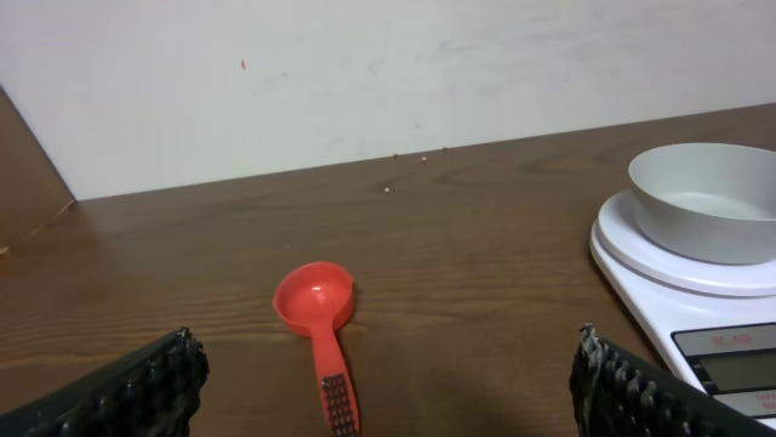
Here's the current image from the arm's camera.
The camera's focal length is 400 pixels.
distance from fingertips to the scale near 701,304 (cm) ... 26.9
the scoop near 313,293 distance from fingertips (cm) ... 25.6
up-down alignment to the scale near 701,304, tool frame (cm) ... 9.4 down
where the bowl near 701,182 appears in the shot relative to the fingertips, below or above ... above
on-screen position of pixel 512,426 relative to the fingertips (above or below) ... below
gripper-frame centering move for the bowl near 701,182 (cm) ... 26.2 right and 4.5 down
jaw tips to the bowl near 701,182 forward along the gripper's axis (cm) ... 23.9
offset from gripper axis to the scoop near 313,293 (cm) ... 6.7 left and 13.5 down
